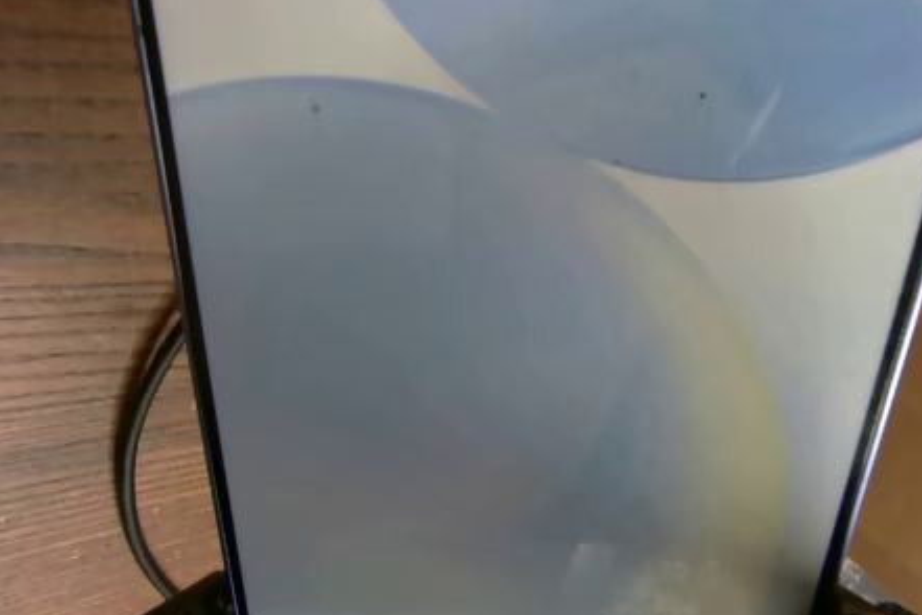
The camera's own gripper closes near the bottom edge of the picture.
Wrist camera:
1. tool tip to the phone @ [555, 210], distance please
Tell me briefly.
5.7 cm from the fingertips.
